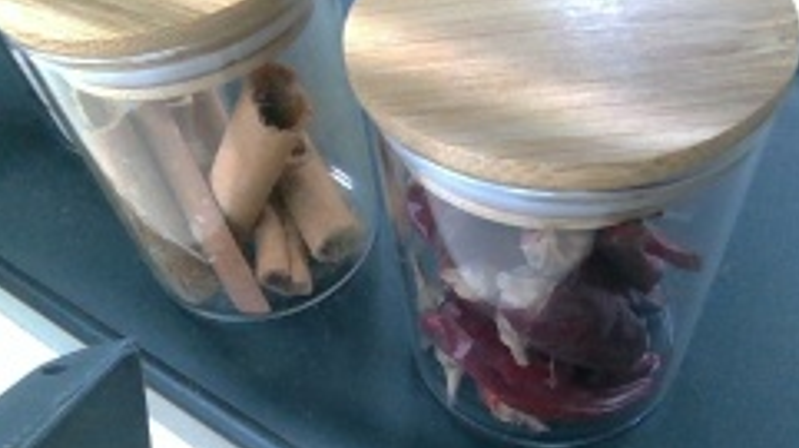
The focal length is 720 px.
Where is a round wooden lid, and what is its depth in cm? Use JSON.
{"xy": [571, 54], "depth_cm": 10.5}
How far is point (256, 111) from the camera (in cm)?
14.2
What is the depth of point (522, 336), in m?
0.131
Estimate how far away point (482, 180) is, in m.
0.100
